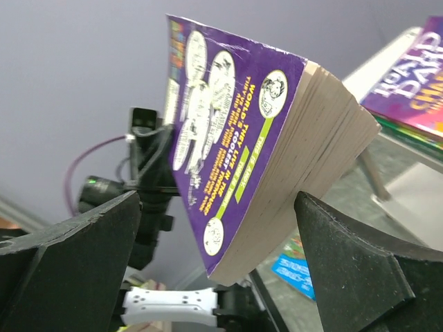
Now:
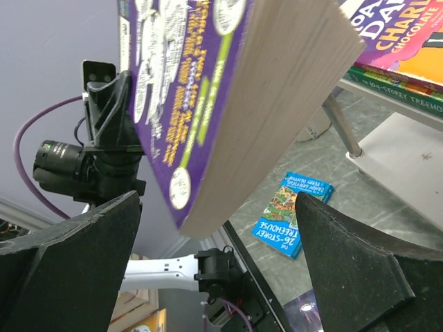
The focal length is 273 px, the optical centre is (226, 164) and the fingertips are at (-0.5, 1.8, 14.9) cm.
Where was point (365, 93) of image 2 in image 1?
[400, 146]
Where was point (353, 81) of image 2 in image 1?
[385, 134]
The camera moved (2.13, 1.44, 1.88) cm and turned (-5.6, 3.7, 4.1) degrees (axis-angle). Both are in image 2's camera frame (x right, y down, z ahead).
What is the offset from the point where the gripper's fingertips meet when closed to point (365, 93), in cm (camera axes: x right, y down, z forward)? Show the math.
Match in image 1: (400, 146)
Lens distortion: small
With the camera's turn undone = (400, 146) rotated by (5.6, -3.7, -4.1) degrees = (376, 109)
Disparity in y = 109 − 93 = 16 px
Pixels from centre = 109 − 164 = -55 px
Depth = (focal length × move down − pixels from centre × move ahead) / disparity = (273 × 1.44 − (-55) × 1.88) / 16 = (393.12 − (-103.4)) / 16 = 496.52 / 16 = 31.0 cm
Right of the camera ≈ 16.0 cm
Down from the camera ≈ -8.1 cm
From the fingertips = (right, down, depth) − fingertips = (16.0, -8.1, 31.0) − (-0.5, 1.8, 14.9) = (16.5, -9.9, 16.1) cm
Would the fingertips close on that exact spot? no
